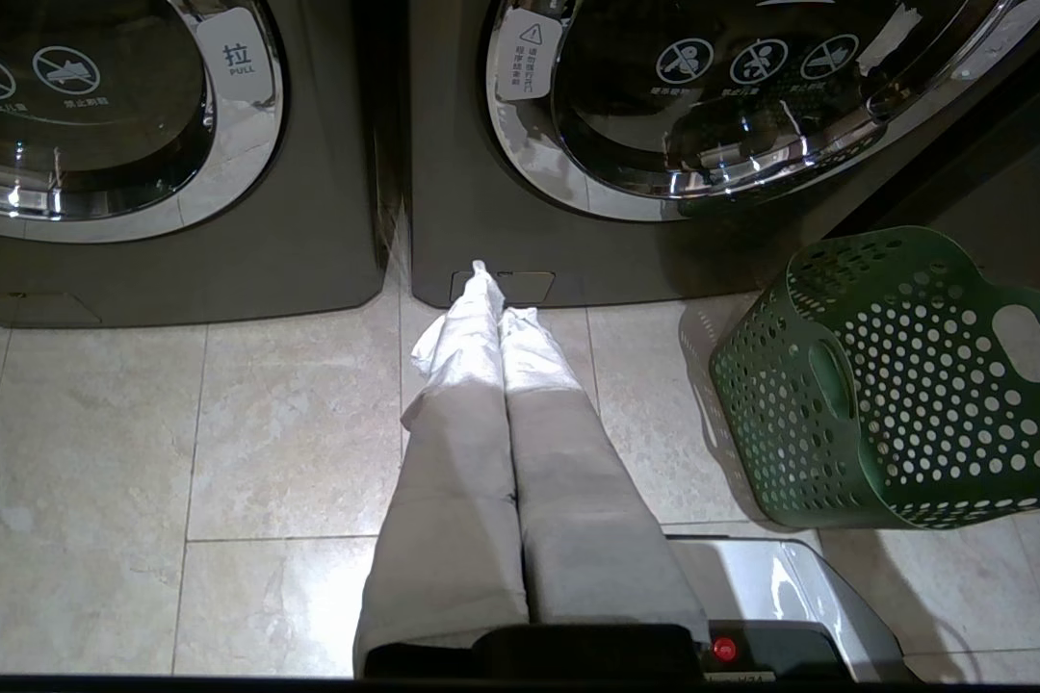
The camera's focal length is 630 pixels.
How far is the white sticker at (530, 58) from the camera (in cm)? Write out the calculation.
Actual span: about 5.4 cm
Edge pixels: (498, 51), (552, 63)
Span in pixels = sqrt((552 - 498)^2 + (63 - 51)^2) = 55 px
Distance from the camera = focal length * actual span / span in pixels = 630 * 5.4 / 55 = 61.9 cm
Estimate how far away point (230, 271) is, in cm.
95.0
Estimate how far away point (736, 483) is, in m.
1.04
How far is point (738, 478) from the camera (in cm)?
104.5
